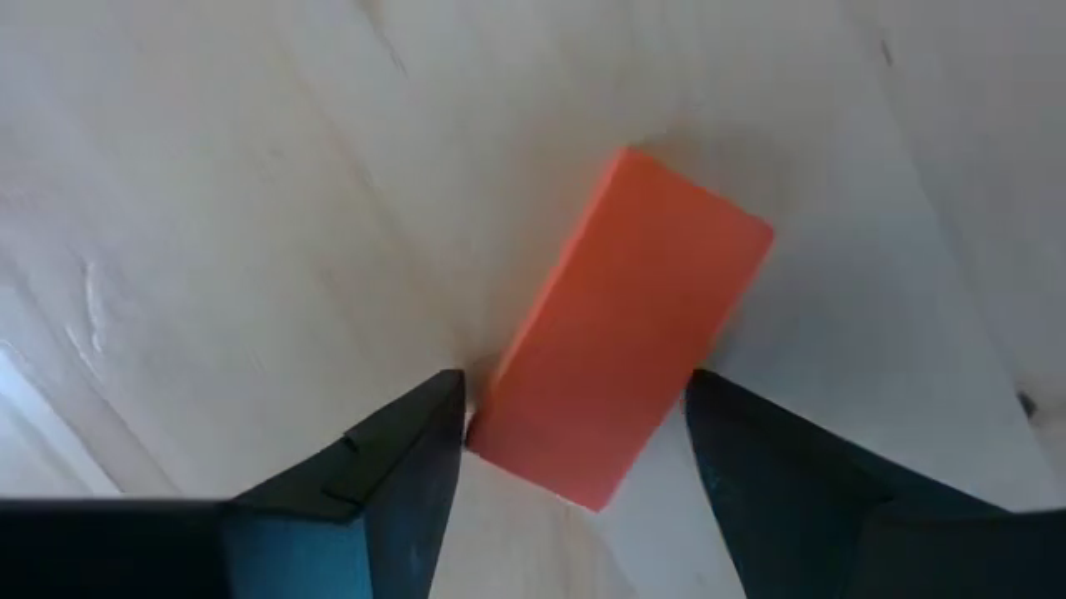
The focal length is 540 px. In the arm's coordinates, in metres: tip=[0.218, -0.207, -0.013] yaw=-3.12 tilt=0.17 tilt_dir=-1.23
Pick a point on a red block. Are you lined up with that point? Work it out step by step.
Red block: pixel (625, 325)
Where the gripper would land: (586, 398)
Gap right in the picture ≈ 0.006 m
Gap up in the picture ≈ 0.017 m
Picture right, in the arm's axes = (cos(yaw), sin(yaw)) = (cos(-3.12), sin(-3.12)) = (-1.000, -0.022)
Picture up, in the arm's axes = (-sin(yaw), cos(yaw)) = (0.022, -1.000)
Move = gap right × picture right + gap up × picture up = 0.006 × (-1.000, -0.022) + 0.017 × (0.022, -1.000) = (-0.006, -0.017) m
Goal = tip + move = (0.218, -0.207) + (-0.006, -0.017) = (0.212, -0.224) m
Length of the move = √((-0.006)² + (-0.017)²) = 0.018 m
Lined up (within 0.02 m)? 0.018 < 0.02, so yes
